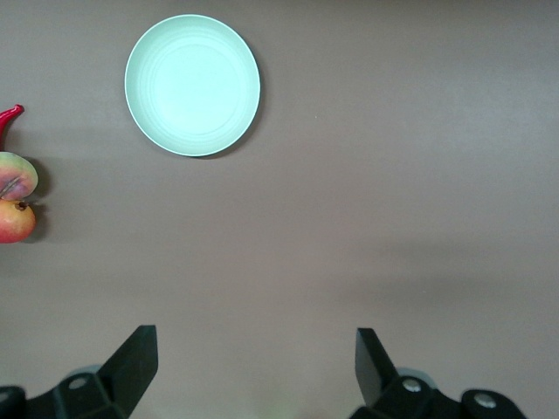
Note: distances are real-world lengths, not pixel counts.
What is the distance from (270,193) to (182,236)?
18.3 cm

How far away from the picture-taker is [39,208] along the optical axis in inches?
24.51

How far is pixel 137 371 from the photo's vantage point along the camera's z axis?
129 millimetres

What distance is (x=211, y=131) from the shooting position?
1.930 ft

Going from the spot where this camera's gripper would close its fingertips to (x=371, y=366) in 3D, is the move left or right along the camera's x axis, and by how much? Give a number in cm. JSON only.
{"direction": "right", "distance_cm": 4.3}

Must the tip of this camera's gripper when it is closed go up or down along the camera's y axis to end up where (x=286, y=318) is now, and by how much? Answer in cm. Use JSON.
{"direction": "down", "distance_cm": 14.5}

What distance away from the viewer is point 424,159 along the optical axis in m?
0.593

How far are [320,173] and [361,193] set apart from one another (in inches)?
3.23

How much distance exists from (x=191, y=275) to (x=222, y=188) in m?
0.176

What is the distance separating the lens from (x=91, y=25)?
0.571 meters

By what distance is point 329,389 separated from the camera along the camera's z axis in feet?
2.188

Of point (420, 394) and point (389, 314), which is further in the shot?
point (389, 314)

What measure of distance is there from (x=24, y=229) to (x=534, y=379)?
0.986 meters

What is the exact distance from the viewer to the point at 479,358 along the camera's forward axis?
0.649 metres

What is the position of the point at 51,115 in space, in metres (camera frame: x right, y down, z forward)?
(-0.411, -0.170, 0.596)

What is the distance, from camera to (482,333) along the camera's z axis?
641mm

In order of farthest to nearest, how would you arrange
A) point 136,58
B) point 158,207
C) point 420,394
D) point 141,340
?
point 158,207
point 136,58
point 141,340
point 420,394

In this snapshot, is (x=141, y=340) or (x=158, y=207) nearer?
(x=141, y=340)

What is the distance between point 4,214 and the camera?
1.830 ft

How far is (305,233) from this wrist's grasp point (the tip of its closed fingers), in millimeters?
459

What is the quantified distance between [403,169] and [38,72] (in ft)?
2.173

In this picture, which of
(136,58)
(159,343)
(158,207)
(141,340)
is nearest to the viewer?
(141,340)

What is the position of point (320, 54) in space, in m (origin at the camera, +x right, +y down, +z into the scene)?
(0.067, -0.265, 0.571)

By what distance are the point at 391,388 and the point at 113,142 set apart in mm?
627

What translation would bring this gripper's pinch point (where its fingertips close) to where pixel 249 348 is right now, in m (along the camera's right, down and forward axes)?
(-0.052, 0.209, 0.493)

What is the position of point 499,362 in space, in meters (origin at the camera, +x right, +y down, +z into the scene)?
(0.422, 0.295, 0.649)
